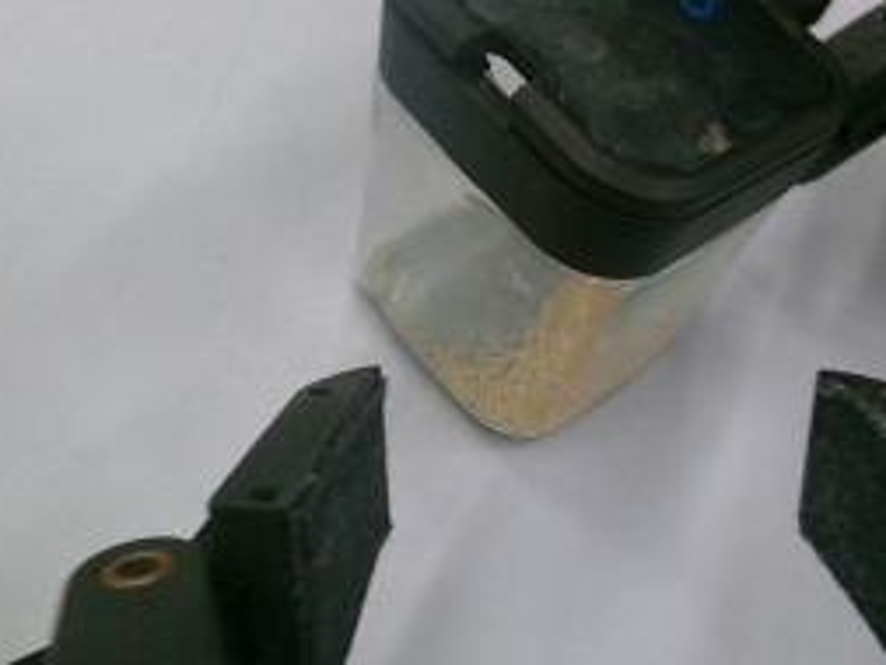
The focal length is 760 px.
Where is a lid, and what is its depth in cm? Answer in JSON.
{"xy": [667, 120], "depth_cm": 12.8}
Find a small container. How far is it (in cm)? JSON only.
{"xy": [600, 124], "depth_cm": 12.4}
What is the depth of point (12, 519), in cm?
15.2
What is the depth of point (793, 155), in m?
0.14
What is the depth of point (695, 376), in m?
0.21
